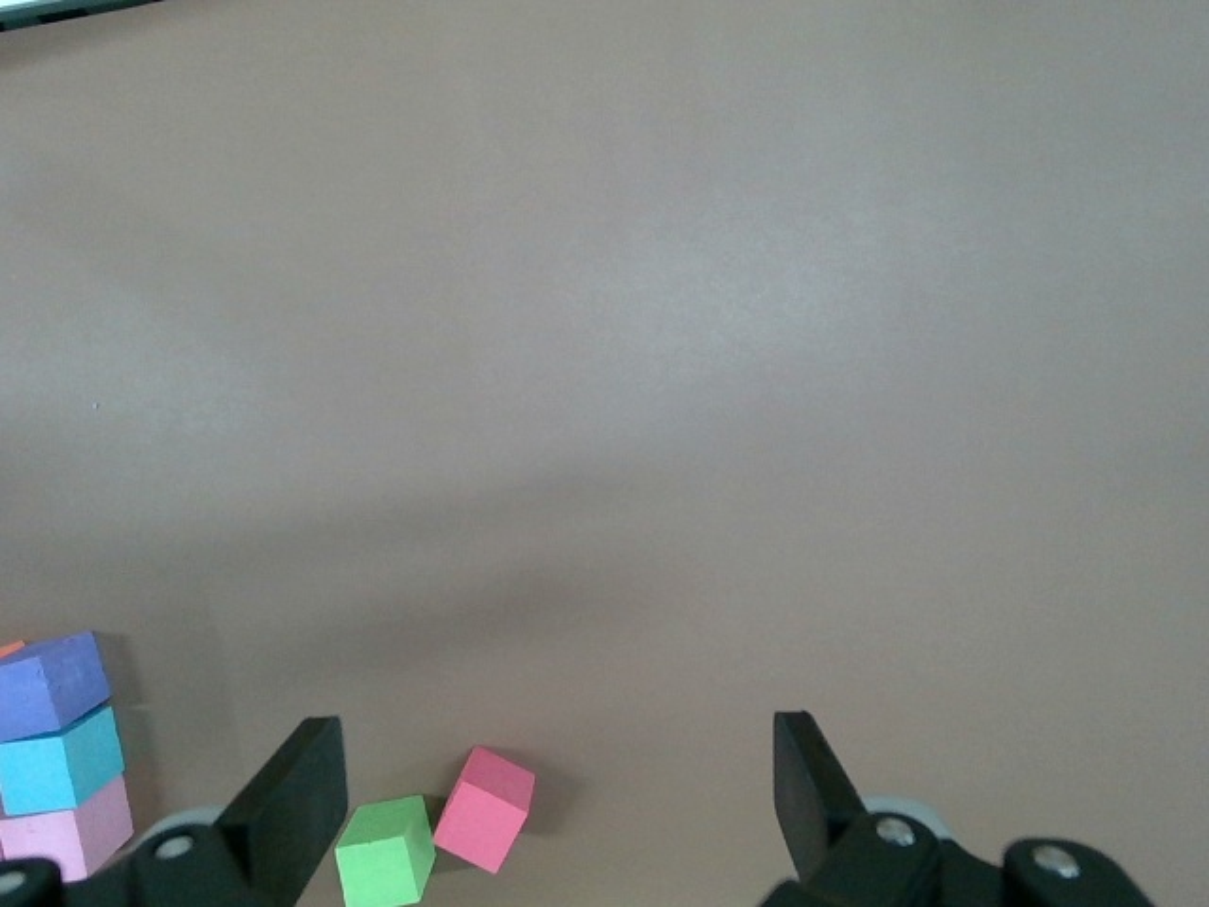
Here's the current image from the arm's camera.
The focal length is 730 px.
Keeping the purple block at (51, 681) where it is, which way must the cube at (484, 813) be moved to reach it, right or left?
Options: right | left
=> left
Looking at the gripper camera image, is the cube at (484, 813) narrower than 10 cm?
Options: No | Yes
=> Yes
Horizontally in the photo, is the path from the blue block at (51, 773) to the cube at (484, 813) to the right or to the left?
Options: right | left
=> right
